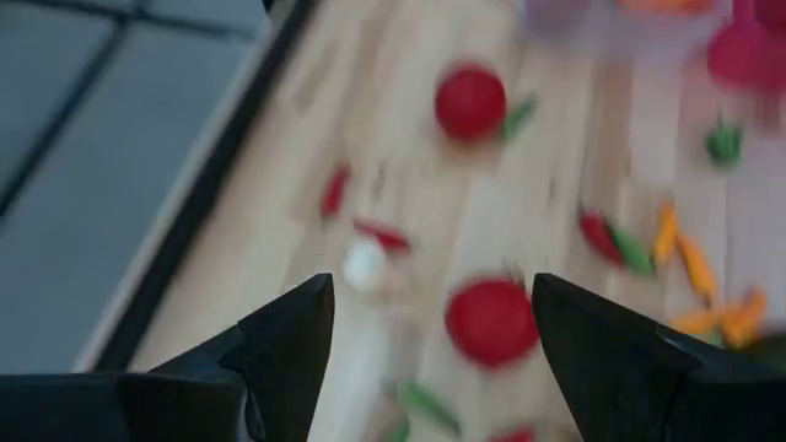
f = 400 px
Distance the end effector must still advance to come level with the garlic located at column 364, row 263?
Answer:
The axial distance from the jaws to the garlic located at column 364, row 263 is 21.3 centimetres.
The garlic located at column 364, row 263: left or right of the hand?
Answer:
Relative to my fingers, the garlic located at column 364, row 263 is on my left.
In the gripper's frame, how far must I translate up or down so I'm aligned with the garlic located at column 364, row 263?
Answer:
The up/down move of the end effector in its own frame that lines it up with the garlic located at column 364, row 263 is 9.1 centimetres down.
